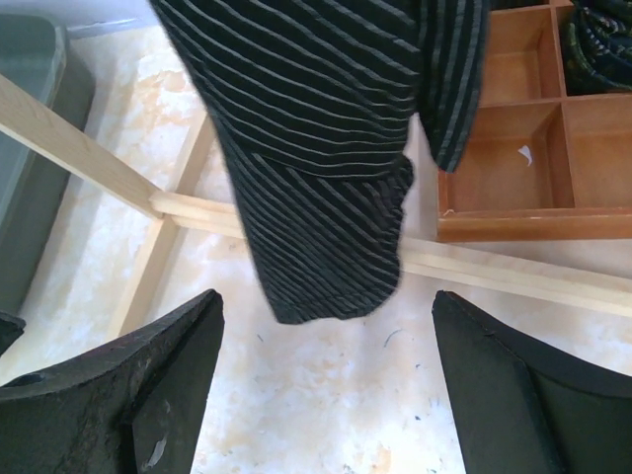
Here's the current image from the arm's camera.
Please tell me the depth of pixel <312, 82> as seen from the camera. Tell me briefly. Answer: 11.0 cm.
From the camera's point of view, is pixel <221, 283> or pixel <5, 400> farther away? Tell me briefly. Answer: Pixel <221, 283> sits farther back.
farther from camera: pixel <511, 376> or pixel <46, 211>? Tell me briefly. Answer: pixel <46, 211>
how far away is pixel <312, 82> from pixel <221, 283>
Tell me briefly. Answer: That's roughly 27.7 cm.
